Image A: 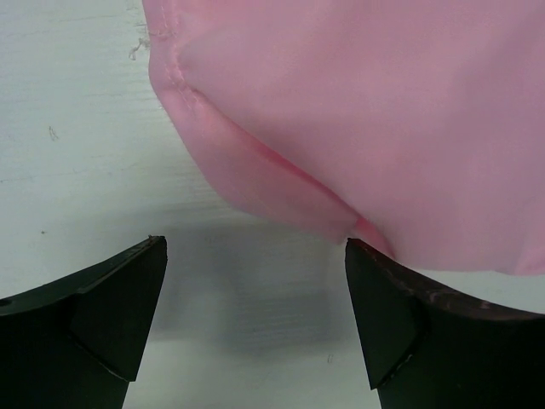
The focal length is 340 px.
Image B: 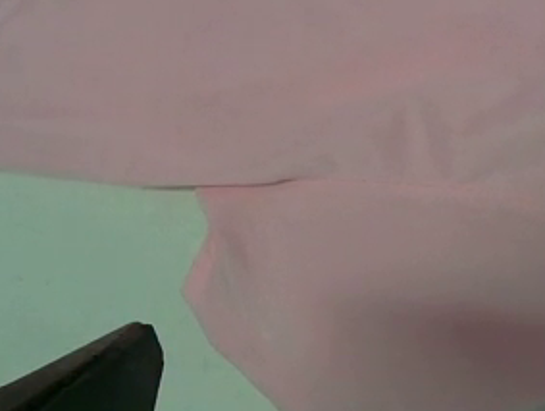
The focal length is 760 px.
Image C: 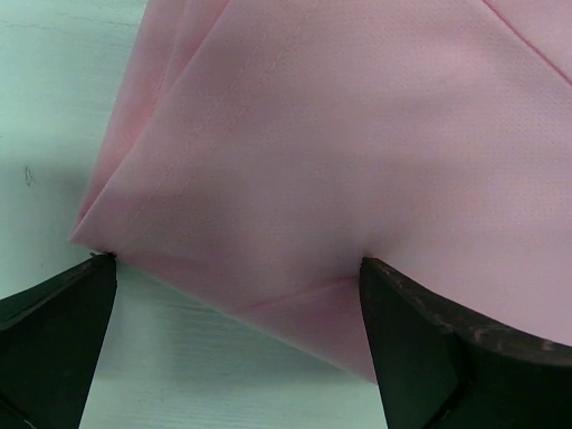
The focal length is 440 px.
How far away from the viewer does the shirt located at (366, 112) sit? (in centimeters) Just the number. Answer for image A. 14.6
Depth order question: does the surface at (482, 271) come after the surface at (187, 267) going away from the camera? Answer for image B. no
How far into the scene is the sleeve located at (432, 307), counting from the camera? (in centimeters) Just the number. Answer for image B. 26.5
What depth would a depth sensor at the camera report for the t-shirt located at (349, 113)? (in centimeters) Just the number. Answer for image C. 13.3
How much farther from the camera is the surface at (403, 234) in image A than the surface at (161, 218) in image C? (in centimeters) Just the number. 2.2
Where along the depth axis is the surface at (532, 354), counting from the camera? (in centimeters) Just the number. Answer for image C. 7.1
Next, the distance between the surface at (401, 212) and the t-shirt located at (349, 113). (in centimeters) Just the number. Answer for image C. 3.8
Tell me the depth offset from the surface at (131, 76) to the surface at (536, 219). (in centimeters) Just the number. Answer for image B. -5.4
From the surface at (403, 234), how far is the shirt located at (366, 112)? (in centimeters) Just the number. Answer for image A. 6.1
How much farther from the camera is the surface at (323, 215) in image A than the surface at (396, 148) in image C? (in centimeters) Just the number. 3.0
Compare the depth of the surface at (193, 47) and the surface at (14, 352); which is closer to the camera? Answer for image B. surface at (193, 47)
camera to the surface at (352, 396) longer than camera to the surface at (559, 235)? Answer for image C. yes
